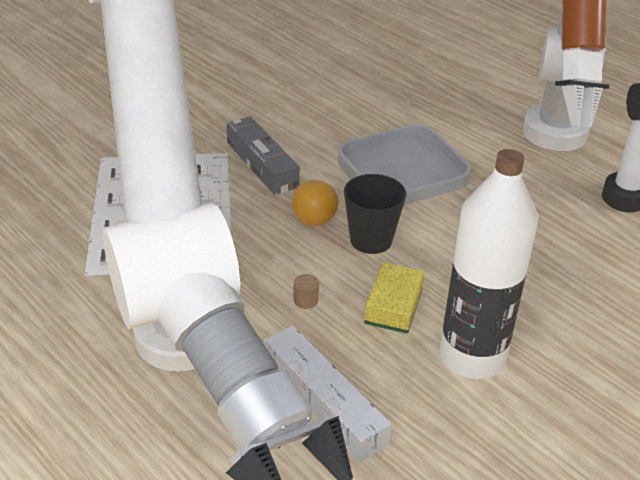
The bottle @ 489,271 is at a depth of 41.1 inches.
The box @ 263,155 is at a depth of 57.6 inches.
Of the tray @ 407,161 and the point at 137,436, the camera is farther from the tray @ 407,161.
